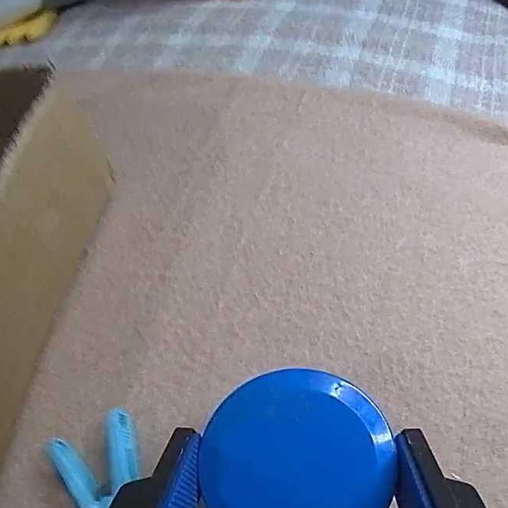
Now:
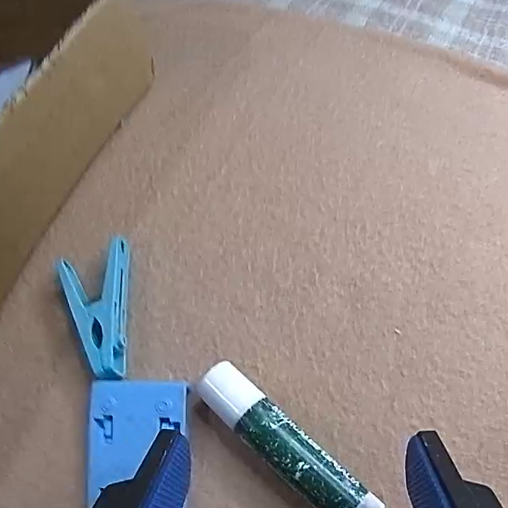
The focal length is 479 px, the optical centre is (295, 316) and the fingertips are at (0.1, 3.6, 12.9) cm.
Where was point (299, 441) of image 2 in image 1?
out of view
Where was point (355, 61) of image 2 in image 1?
[349, 135]
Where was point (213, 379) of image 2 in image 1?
out of view
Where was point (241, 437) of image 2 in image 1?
out of view
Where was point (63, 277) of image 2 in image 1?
[61, 461]
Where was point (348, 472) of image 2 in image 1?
out of view
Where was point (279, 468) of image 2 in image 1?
out of view
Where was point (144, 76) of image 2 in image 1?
[102, 185]
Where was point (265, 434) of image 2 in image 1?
out of view
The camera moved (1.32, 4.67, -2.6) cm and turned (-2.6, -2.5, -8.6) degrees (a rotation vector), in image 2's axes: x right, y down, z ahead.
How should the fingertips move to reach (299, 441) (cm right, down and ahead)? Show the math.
Same point in image 1: out of view, so can't triangulate
Depth ≈ 14.3 cm
Right of the camera = (x − centre x) × depth ÷ focal length = (299 − 295) × 14.3 ÷ 479 = 0.1 cm
Down from the camera = (y − centre y) × depth ÷ focal length = (441 − 316) × 14.3 ÷ 479 = 3.7 cm
From the fingertips = (right, down, depth) − fingertips = (0.1, 3.7, 14.3) − (0.1, 3.6, 12.9) = (0.0, 0.1, 1.4) cm
Between the fingers? maybe
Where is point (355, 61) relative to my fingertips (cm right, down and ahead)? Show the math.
Same point in image 1: (349, 135)
Lens distortion: too large to triangulate
Depth ≈ 21.2 cm
Right of the camera ≈ 3.0 cm
Down from the camera ≈ -12.7 cm
From the fingertips = (right, down, depth) − fingertips = (3.0, -12.7, 21.2) − (0.1, 3.6, 12.9) = (2.9, -16.3, 8.3) cm
Between the fingers? no
